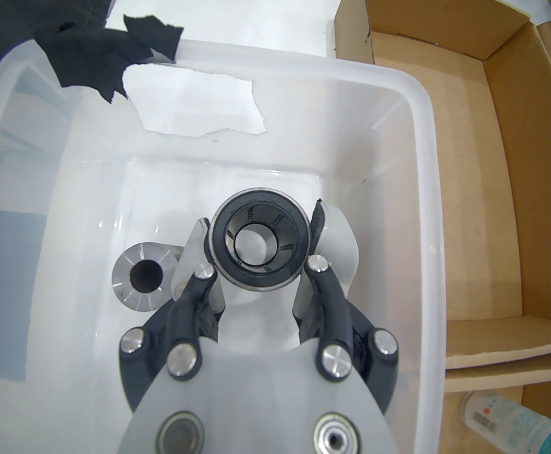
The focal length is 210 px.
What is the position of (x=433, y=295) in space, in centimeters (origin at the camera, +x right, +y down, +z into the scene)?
(6.5, 3.0, 7.7)

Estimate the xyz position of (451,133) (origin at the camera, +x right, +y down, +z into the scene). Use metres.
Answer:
(0.196, -0.090, 0.205)

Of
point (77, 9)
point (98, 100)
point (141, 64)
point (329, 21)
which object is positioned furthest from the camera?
point (77, 9)

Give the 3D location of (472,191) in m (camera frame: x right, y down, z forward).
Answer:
(0.209, -0.027, 0.195)

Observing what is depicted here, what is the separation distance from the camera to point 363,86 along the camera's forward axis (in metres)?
0.094

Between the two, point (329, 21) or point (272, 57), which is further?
point (329, 21)

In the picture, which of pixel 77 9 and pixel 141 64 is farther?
pixel 77 9

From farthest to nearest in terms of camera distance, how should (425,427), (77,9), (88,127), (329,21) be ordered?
(77,9)
(329,21)
(88,127)
(425,427)

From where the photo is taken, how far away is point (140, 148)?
0.546 ft

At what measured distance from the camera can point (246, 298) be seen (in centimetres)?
16.4

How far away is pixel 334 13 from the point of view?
223 millimetres

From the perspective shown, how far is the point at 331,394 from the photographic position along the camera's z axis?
5.1 cm

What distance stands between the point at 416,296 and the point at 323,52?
24.7 centimetres

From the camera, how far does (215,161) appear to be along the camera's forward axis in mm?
177

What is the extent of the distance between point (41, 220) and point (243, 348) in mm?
178

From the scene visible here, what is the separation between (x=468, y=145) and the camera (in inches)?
8.04

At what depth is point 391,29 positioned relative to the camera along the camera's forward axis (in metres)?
0.214

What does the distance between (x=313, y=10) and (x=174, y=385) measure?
339mm

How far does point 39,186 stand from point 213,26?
0.220 m

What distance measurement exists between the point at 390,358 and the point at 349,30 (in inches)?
9.46

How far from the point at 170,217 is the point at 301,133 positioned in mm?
121

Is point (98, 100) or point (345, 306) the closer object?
point (345, 306)

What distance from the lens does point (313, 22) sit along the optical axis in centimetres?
21.8
